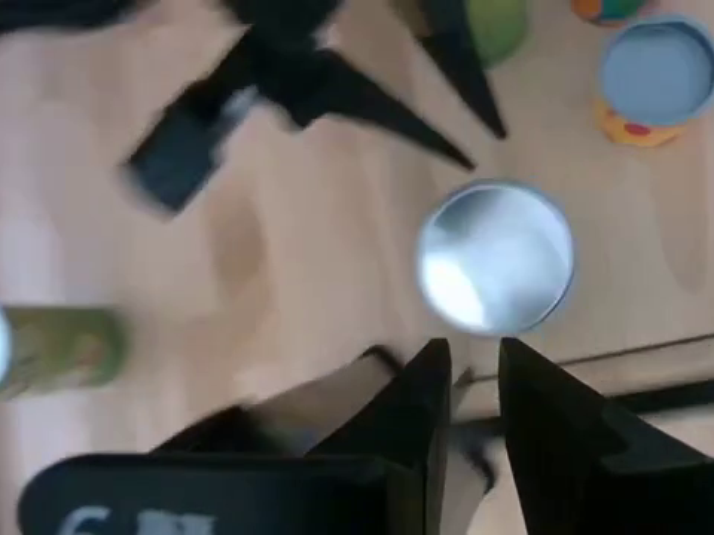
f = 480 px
Q1. Which way should I jog the tool to line it up with the stray can at pixel (x=24, y=349), left or right?
A1. left

Q2. What is the projected distance from the fingertips to the stray can at pixel (x=24, y=349) along the approach direction? Give it in inches.
A2. 6.9

